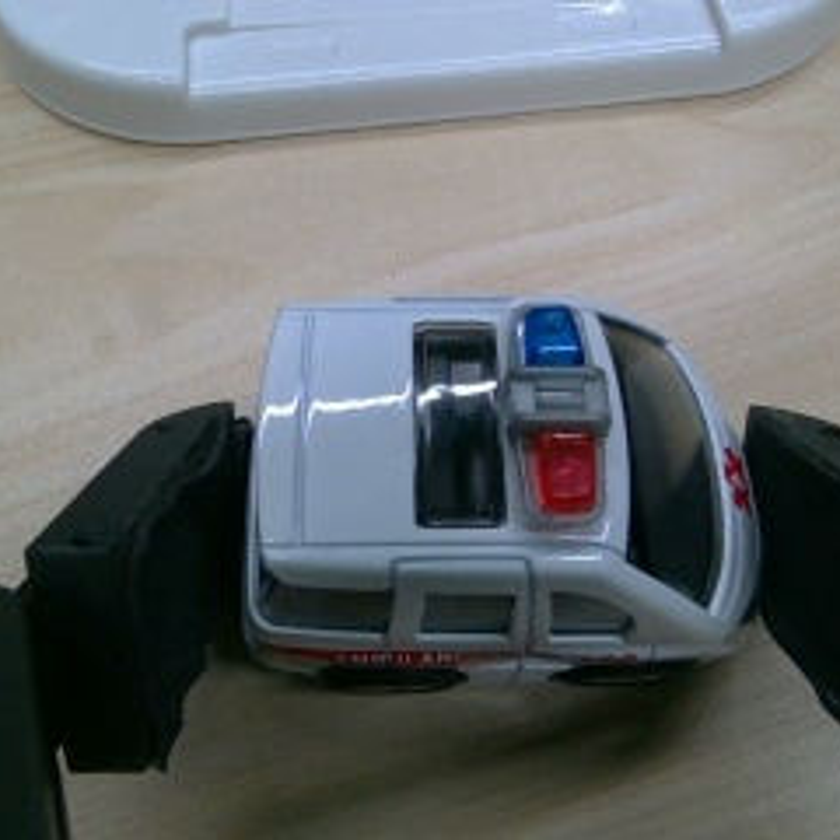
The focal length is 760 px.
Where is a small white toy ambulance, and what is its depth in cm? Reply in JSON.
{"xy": [502, 512], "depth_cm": 7.3}
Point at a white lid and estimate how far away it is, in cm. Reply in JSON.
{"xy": [166, 71], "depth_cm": 12.9}
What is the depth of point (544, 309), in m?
0.08
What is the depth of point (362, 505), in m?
0.07
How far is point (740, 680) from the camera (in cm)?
10.0
